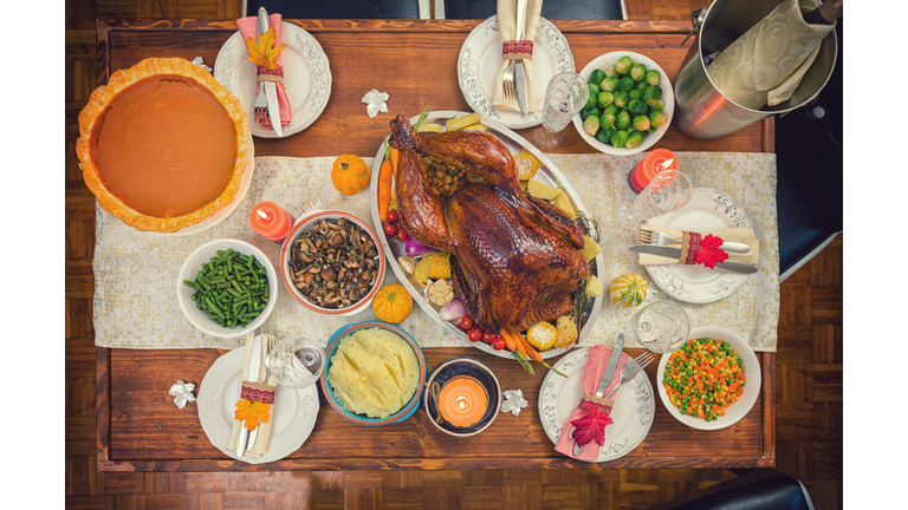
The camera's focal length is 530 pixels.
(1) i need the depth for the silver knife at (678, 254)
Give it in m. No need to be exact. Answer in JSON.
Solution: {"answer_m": 0.97}
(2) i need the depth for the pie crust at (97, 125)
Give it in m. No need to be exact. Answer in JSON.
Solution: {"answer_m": 0.84}
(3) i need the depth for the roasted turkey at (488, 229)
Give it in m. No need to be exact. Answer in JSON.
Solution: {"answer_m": 0.92}
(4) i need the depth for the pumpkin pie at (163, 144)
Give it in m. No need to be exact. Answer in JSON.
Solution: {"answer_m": 0.87}
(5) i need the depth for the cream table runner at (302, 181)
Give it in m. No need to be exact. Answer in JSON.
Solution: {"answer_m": 1.02}
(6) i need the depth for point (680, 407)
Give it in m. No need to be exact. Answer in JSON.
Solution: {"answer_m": 0.98}
